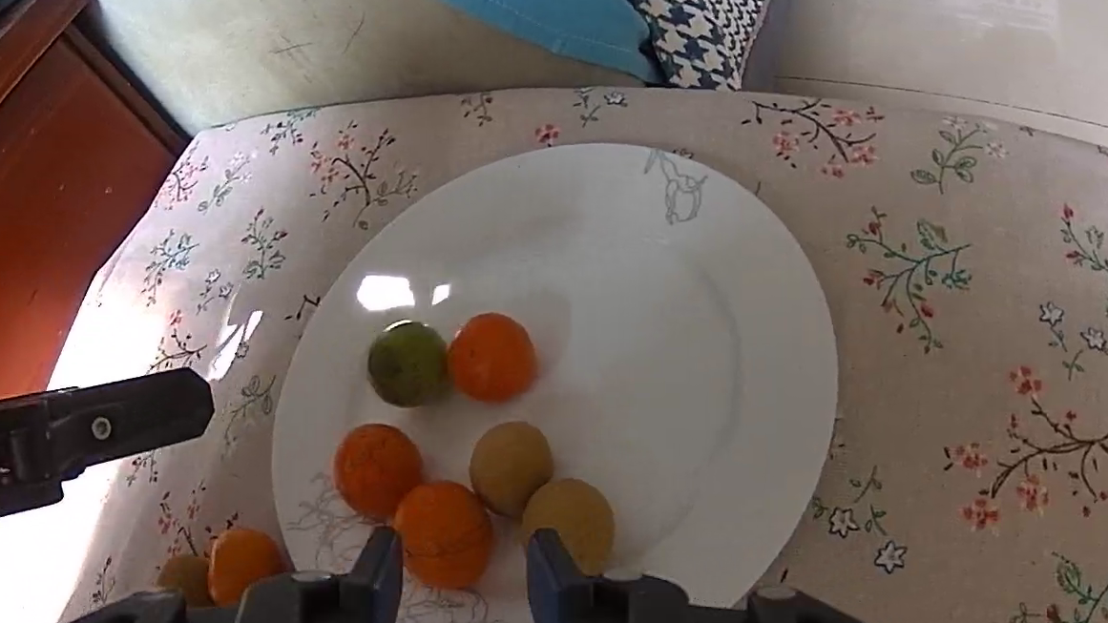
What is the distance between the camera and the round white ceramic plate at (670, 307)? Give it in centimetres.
23.4 centimetres
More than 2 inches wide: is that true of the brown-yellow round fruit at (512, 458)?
no
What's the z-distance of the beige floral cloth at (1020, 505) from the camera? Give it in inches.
6.2 inches
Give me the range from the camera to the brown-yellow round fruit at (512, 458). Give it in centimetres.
21.2 centimetres
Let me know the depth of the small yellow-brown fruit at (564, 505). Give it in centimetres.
19.8 centimetres
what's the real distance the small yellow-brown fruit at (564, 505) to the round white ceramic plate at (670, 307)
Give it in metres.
0.082 metres
